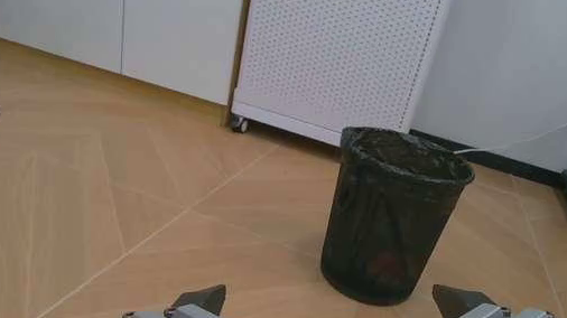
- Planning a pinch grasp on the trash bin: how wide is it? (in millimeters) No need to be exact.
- 188 mm
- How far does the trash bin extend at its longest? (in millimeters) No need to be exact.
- 323 mm
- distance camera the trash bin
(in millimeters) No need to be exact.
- 668 mm
